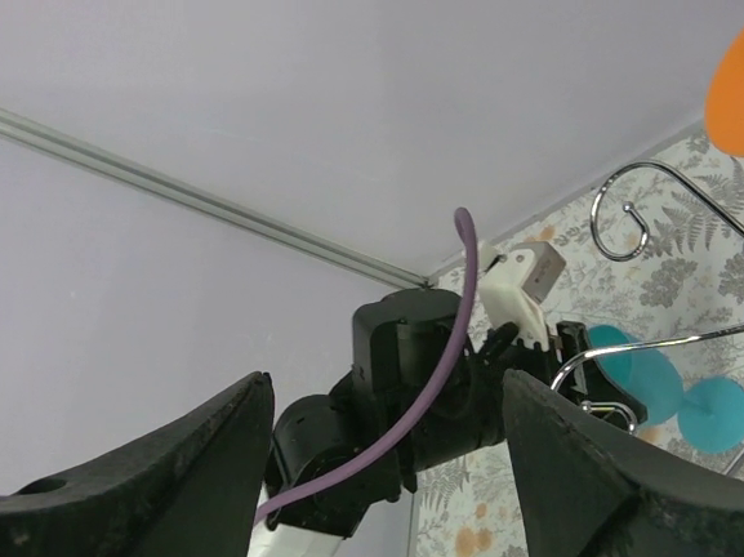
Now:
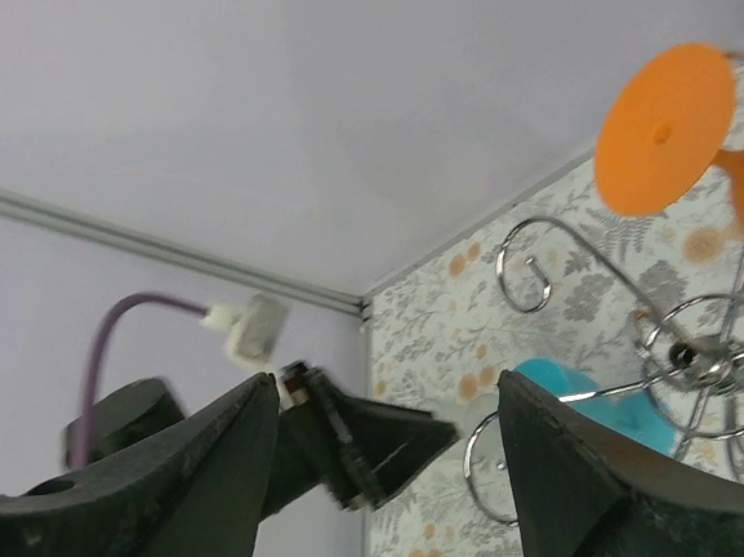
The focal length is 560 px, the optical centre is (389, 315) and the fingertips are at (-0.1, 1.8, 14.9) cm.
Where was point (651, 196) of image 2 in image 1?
out of view
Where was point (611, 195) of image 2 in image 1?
[723, 139]
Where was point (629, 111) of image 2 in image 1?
out of view
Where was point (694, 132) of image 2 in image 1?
out of view
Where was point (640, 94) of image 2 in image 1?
out of view
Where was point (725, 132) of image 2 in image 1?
out of view
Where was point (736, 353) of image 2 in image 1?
out of view
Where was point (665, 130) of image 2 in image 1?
out of view
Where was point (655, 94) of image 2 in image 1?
out of view
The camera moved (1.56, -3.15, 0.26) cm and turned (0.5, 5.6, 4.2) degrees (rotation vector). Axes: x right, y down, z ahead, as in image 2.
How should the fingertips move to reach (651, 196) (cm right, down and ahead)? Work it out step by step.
In image 1: out of view, so can't triangulate
Estimated depth ≈ 24.2 cm
Right of the camera = (x − centre x) × depth ÷ focal length = (651 − 389) × 24.2 ÷ 560 = 11.3 cm
Down from the camera = (y − centre y) × depth ÷ focal length = (196 − 315) × 24.2 ÷ 560 = -5.1 cm
Offset = (right, down, depth) − fingertips = (11.3, -5.1, 24.2) − (-0.1, 1.8, 14.9) = (11.4, -6.9, 9.3) cm
Would the fingertips close on that exact spot? no
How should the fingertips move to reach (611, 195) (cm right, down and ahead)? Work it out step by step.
In image 1: (723, 139)
Lens distortion: small
Corrected for the turn = (723, 139) rotated by (-0.5, -5.6, -4.2) degrees = (639, 132)
Disparity in y = 132 − 195 = -63 px
Pixels from centre = 132 − 315 = -183 px
Depth = (focal length × move down − pixels from centre × move ahead) ÷ disparity = (560 × (-3.15) − (-183) × 0.26) ÷ (-63) = (-1764 − (-47.58)) ÷ (-63) = -1716.42 ÷ (-63) = 27.2 cm
Right of the camera = (x − centre x) × depth ÷ focal length = (611 − 389) × 27.2 ÷ 560 = 10.8 cm
Down from the camera = (y − centre y) × depth ÷ focal length = (195 − 315) × 27.2 ÷ 560 = -5.8 cm
Offset = (right, down, depth) − fingertips = (10.8, -5.8, 27.2) − (-0.1, 1.8, 14.9) = (10.9, -7.6, 12.3) cm
Would the fingertips close on that exact spot? no
